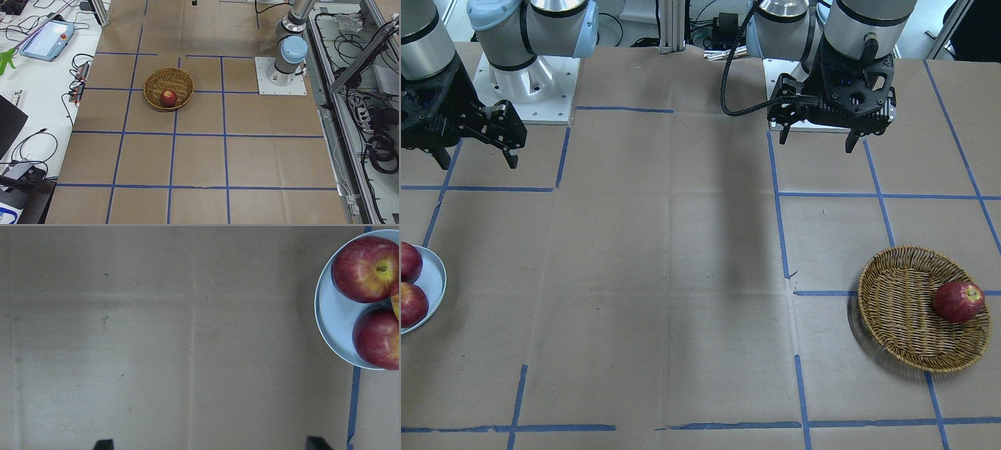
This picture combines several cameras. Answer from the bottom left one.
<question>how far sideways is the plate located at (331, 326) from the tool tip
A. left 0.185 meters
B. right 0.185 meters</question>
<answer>B. right 0.185 meters</answer>
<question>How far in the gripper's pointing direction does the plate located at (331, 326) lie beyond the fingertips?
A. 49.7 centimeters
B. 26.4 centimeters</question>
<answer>B. 26.4 centimeters</answer>
